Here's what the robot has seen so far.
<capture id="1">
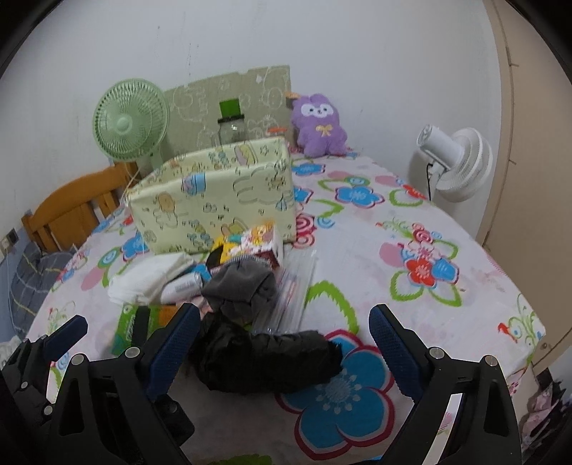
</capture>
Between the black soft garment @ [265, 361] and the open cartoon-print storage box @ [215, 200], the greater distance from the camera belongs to the open cartoon-print storage box.
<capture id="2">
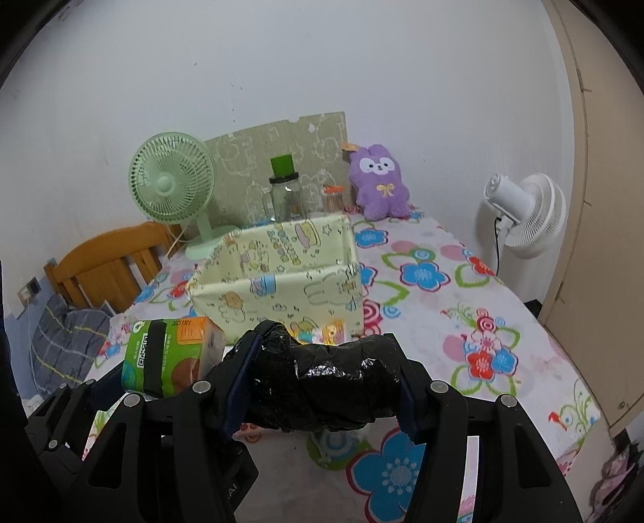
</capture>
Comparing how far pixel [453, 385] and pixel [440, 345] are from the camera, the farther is pixel [440, 345].
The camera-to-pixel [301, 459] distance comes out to 16.9 cm.
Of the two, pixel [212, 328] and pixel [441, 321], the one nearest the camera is pixel [212, 328].
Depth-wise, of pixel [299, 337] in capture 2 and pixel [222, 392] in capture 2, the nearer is pixel [222, 392] in capture 2.
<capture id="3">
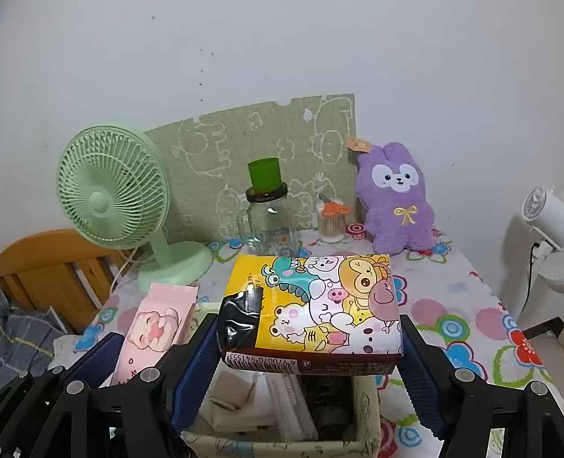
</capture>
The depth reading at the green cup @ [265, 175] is 43.7 cm.
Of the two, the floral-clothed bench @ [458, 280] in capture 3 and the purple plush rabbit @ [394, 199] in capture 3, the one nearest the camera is the floral-clothed bench.
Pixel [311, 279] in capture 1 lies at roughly 20.5 cm from the camera.
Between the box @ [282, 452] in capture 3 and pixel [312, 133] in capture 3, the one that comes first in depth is the box @ [282, 452] in capture 3.
